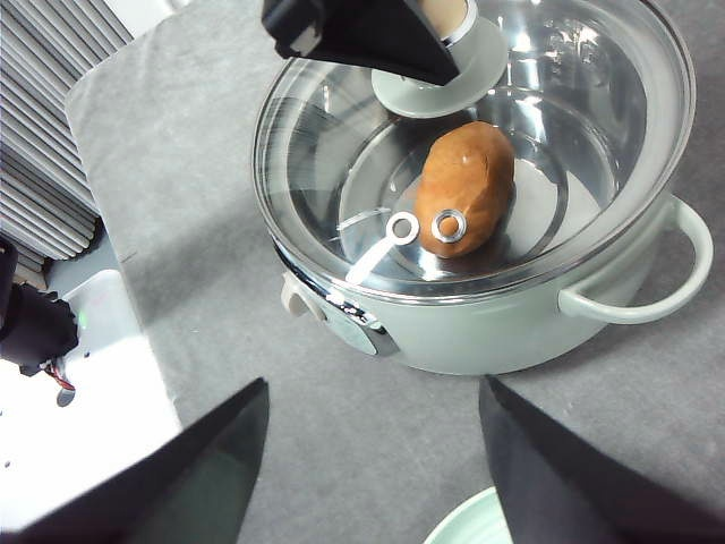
### How far is the spot at pixel (361, 280) from me, looking through this camera? Round it. Say it as you would aloud.
ten inches

### Tell me how far into the scene the spot at pixel (372, 274) sits, measured from the camera. Round it. Say it as you would aloud.
ten inches

### Now determine: the spot at pixel (262, 110) or the spot at pixel (219, 516), which is farther from the camera?
the spot at pixel (262, 110)

### what is distance of the spot at pixel (235, 204) to the camera
Round it. Say it as you would aloud.
nineteen inches

